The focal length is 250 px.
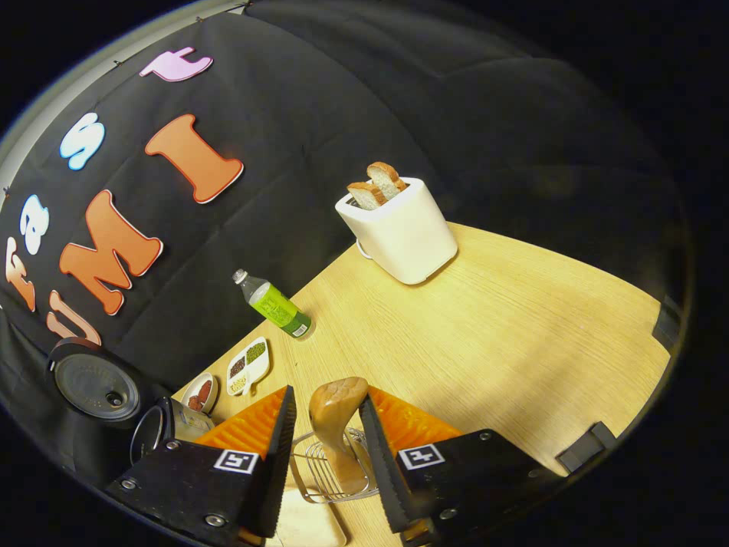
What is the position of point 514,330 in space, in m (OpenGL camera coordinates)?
(0.179, -0.071, -0.242)

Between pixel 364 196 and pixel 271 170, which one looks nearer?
pixel 364 196

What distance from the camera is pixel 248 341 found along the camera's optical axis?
62.6 centimetres

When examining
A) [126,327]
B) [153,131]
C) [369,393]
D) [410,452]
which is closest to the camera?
[410,452]

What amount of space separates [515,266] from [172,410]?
611mm

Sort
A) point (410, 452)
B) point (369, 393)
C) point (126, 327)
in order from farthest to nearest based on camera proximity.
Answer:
point (126, 327)
point (369, 393)
point (410, 452)

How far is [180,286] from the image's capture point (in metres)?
0.563

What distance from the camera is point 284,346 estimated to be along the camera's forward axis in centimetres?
50.5

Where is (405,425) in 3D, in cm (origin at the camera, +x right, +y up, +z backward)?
(2.3, -8.1, -9.5)

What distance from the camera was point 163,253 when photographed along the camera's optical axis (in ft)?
1.670

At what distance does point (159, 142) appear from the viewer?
386mm

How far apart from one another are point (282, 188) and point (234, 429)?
2.070ft

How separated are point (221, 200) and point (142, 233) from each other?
0.850 ft

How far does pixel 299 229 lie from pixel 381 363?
0.474m

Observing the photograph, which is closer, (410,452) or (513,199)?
(410,452)

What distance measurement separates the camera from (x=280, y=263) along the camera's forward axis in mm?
666

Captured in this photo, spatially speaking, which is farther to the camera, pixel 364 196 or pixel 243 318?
pixel 243 318

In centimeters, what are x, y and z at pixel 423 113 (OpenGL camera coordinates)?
(19.5, 51.1, -54.5)

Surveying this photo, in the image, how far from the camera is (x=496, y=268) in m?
0.328

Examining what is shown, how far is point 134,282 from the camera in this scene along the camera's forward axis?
48.8cm

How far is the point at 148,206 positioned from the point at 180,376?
28.08 inches

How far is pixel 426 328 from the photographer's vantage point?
332 mm

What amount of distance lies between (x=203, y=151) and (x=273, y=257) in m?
0.398
